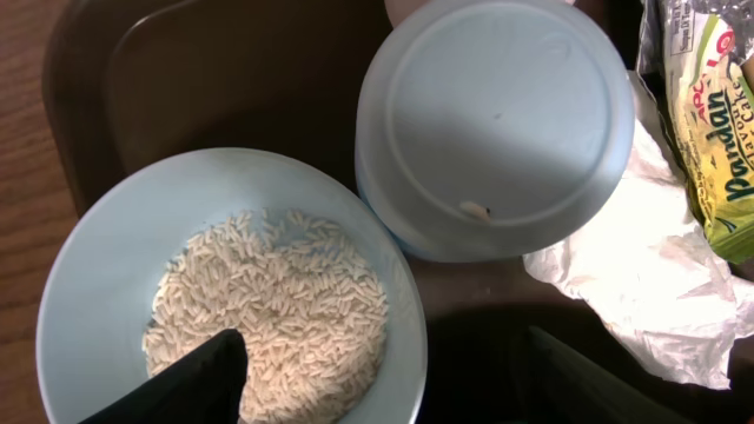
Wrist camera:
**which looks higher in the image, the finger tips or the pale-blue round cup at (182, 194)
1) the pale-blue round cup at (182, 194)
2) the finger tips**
1)

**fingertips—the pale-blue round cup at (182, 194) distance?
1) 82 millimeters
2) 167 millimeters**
1)

